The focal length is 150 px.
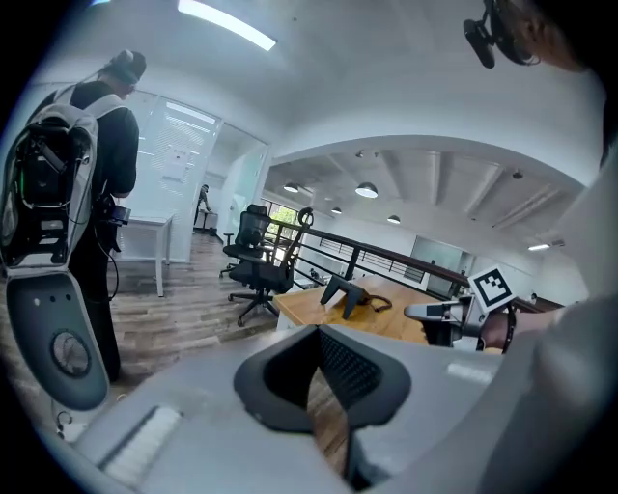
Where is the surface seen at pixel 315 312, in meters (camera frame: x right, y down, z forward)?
(0.007, 0.188, 0.423)

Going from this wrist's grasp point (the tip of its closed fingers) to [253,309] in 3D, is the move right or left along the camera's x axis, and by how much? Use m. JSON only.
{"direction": "left", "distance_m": 0.651}

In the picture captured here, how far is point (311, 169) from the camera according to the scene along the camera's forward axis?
5117 millimetres

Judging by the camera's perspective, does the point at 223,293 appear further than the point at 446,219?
No

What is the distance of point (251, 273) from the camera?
122.4 centimetres

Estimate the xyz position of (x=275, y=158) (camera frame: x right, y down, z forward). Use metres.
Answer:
(-0.722, -1.788, 2.519)

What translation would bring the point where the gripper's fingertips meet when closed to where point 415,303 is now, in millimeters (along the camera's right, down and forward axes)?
(568, 245, 582)

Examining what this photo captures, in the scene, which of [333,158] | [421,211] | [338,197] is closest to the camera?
[333,158]

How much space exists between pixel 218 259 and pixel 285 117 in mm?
3104

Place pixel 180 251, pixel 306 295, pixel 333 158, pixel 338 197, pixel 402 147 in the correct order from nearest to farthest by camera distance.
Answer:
pixel 306 295
pixel 402 147
pixel 180 251
pixel 333 158
pixel 338 197

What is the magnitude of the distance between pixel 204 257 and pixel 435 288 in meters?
7.86

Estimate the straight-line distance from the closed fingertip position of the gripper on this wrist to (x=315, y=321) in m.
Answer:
0.30

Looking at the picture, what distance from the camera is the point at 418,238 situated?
18.477 feet

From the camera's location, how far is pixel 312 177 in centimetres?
559.6

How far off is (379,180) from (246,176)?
4305 mm

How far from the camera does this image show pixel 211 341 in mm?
871

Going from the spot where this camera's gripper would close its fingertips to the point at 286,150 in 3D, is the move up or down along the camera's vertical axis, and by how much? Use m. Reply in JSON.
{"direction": "up", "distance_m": 1.846}

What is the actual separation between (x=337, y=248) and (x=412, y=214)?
3.92 meters

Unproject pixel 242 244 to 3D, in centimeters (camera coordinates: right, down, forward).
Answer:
(-114.6, -9.4, 225.4)

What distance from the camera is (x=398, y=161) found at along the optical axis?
340.3 centimetres

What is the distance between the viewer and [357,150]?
161.8 cm

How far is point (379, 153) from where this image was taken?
320.1 cm

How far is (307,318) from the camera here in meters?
0.38

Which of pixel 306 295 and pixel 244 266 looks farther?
pixel 244 266

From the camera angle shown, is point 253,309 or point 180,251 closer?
point 253,309

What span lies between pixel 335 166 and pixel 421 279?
17.690 ft

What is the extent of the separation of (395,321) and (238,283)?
6.547ft
